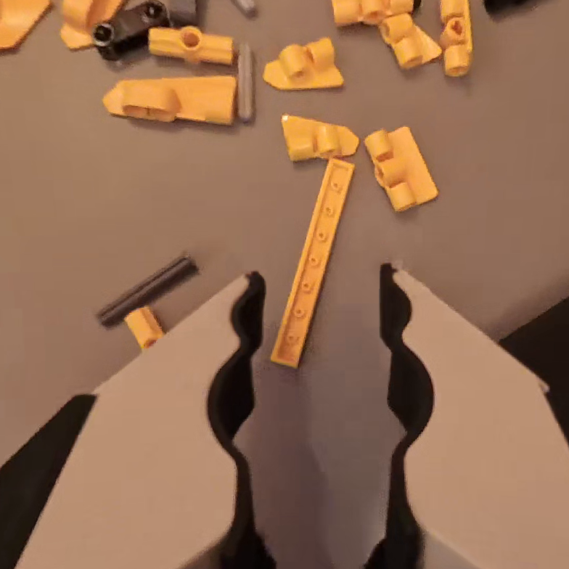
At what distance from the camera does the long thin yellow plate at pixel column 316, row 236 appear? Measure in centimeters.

17.5 cm

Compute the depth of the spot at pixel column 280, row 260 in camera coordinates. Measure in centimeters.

17.7 cm

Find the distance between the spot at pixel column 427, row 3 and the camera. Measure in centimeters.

19.3 cm

